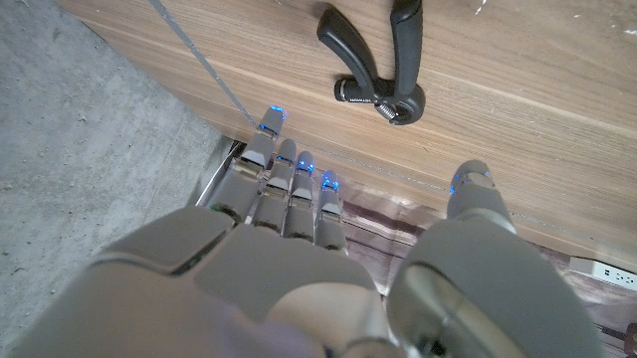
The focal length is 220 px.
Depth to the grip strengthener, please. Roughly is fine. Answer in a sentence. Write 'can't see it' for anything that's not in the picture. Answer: It's about 173 millimeters away.
